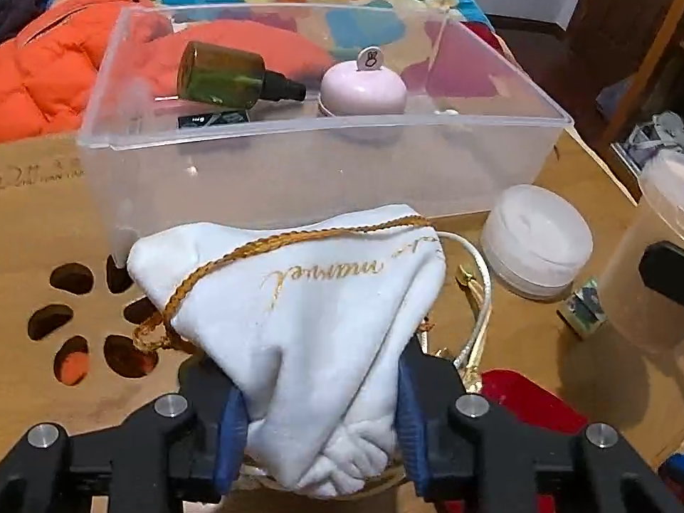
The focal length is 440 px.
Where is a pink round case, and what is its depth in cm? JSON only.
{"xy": [362, 90], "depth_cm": 27.9}
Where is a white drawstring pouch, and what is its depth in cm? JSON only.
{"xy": [303, 314], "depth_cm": 9.4}
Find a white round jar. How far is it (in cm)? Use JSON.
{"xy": [537, 244], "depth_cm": 21.3}
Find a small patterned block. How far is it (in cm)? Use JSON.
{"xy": [583, 307], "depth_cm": 20.8}
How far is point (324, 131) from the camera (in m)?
0.183
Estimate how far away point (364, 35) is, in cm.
31.8
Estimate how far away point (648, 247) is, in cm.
12.4
